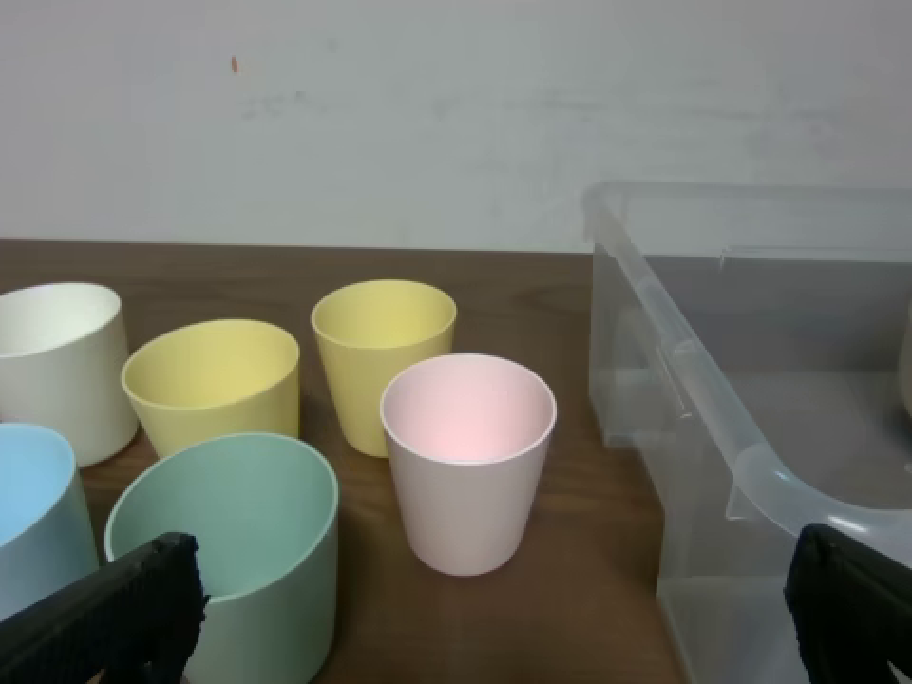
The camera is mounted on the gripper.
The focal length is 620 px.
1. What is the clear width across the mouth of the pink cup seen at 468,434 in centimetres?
7.1 centimeters
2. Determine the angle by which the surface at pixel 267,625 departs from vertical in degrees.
4 degrees
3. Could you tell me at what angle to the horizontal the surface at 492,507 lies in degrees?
82 degrees
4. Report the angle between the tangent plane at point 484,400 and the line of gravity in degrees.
7 degrees
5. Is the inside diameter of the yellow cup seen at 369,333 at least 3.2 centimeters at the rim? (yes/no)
yes
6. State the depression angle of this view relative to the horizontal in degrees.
32 degrees
